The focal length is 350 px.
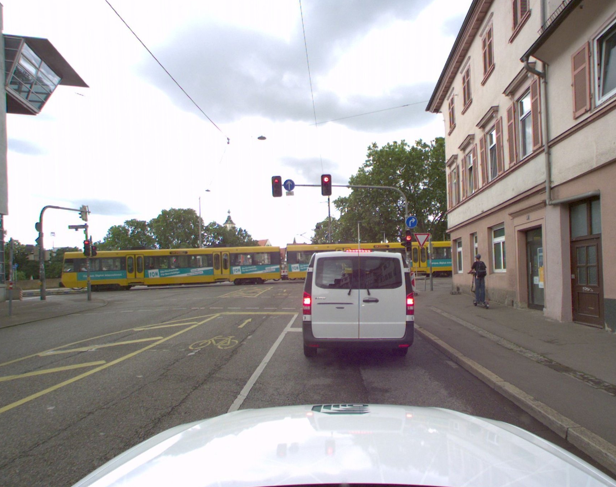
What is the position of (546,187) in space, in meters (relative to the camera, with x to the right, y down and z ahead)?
(6.47, -1.48, 9.08)

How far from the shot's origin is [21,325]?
11857 millimetres

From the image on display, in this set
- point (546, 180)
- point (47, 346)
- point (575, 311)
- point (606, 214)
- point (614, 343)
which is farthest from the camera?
point (546, 180)

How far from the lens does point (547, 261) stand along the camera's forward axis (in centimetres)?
911

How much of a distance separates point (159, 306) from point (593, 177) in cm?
1551

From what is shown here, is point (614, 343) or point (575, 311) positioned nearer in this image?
point (614, 343)

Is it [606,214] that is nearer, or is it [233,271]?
[606,214]

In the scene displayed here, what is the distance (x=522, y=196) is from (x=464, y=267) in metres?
6.78

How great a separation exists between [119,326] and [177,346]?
12.2 ft

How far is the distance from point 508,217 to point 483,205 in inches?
95.7

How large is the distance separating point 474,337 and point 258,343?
4.58 m

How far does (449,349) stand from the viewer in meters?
6.01

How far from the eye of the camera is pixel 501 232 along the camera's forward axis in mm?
12739

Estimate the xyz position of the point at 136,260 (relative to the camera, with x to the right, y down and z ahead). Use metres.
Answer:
(-14.66, 1.56, 31.31)

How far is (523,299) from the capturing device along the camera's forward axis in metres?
10.6

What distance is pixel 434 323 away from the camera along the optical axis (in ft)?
28.4

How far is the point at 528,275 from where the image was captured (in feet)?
35.0

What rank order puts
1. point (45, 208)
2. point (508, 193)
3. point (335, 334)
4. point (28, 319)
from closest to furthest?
point (335, 334)
point (508, 193)
point (28, 319)
point (45, 208)

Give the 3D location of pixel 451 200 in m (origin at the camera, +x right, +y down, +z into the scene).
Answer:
(7.74, -2.24, 18.33)

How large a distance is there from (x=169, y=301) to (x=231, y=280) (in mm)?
14794

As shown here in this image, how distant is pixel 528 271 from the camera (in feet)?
35.0

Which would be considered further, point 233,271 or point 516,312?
point 233,271

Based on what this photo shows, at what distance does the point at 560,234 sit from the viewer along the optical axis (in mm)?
8546
